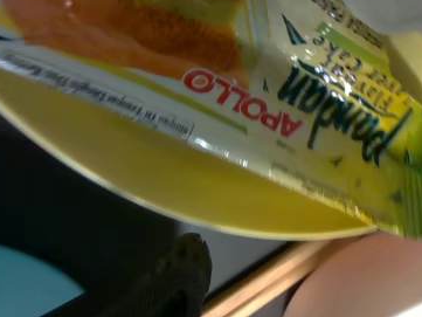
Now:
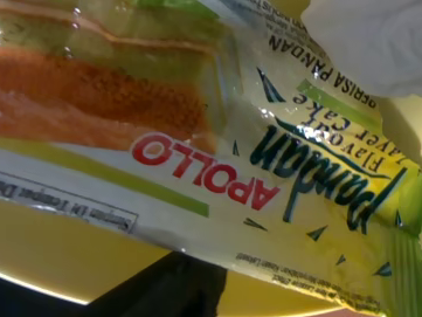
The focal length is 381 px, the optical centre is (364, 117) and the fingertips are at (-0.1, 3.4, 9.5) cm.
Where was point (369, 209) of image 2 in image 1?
[381, 146]
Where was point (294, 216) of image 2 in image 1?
[316, 145]
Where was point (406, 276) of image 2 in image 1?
[415, 204]
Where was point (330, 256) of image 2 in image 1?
[349, 180]
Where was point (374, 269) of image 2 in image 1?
[387, 195]
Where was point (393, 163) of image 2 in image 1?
[400, 103]
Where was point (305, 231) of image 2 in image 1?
[326, 157]
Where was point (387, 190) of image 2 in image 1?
[396, 128]
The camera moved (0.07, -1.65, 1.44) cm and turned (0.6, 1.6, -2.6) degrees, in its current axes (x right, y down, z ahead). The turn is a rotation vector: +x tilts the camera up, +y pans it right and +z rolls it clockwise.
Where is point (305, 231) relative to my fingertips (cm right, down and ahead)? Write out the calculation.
Same point in image 1: (326, 157)
Lens distortion: small
Without the rotation = (326, 157) rotated by (-0.6, -1.6, 2.6) degrees = (313, 159)
Shift in y = 159 - 231 = -72 px
Pixels from centre = 159 - 117 = 42 px
Depth = (focal length * move down - pixels from centre * move ahead) / shift = (381 * (-1.65) - 42 * 1.44) / (-72) = (-628.65 - 60.48) / (-72) = -689.13 / (-72) = 9.6 cm
Right of the camera = (x - centre x) * depth / focal length = (305 - 364) * 9.6 / 381 = -1.5 cm
Down from the camera = (y - centre y) * depth / focal length = (231 - 117) * 9.6 / 381 = 2.9 cm
From the fingertips = (right, down, depth) - fingertips = (-1.5, 2.9, 9.6) - (-0.1, 3.4, 9.5) = (-1.4, -0.5, 0.1) cm
Is that point where the fingertips would close? yes
